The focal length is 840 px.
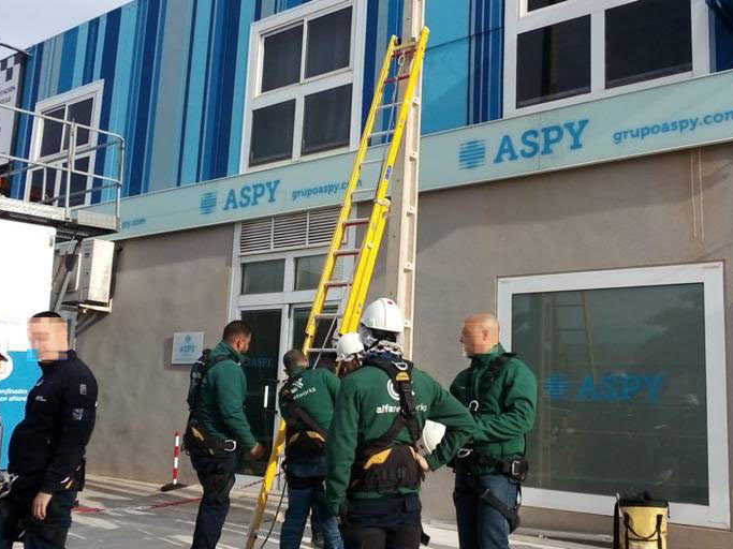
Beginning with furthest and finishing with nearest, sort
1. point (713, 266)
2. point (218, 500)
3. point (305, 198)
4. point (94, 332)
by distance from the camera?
point (94, 332) > point (305, 198) > point (713, 266) > point (218, 500)

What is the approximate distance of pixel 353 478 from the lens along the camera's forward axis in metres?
4.09

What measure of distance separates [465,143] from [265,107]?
3813 millimetres

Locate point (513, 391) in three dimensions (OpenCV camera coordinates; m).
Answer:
(0.88, 0.71, 5.00)

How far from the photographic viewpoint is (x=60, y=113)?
15337mm

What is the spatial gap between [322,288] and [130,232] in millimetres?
6762

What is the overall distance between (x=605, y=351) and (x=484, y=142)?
103 inches

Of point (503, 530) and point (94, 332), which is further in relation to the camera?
point (94, 332)

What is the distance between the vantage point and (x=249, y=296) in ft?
37.9

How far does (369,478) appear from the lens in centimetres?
403

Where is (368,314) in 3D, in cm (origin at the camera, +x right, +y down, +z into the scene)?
(1, 21, 440)

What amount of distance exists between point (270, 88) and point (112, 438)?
5.79m

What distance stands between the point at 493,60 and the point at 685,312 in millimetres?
3641

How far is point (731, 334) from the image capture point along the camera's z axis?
734 cm

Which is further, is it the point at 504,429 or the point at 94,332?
the point at 94,332

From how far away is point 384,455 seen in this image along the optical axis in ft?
13.3

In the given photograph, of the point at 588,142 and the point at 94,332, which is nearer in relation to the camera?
the point at 588,142

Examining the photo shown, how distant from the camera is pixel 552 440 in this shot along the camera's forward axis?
8.31 meters

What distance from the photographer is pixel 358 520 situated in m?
4.06

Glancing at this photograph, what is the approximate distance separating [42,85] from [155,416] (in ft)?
23.5

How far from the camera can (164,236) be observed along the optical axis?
1288cm

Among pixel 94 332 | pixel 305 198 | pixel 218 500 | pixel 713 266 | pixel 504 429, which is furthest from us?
pixel 94 332

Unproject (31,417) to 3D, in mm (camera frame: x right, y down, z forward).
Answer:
(-1891, 810, 4833)
